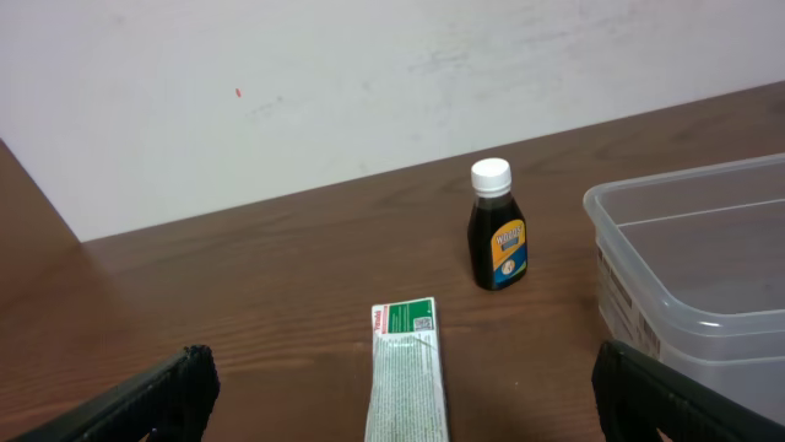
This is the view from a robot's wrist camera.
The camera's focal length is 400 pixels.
Hit the container at <691, 222> from its left side, as seen in the image: would it move toward the picture's middle?

No.

Compared with the right side of the image, does the left side show less or more of the container at <691, 222>?

Less.

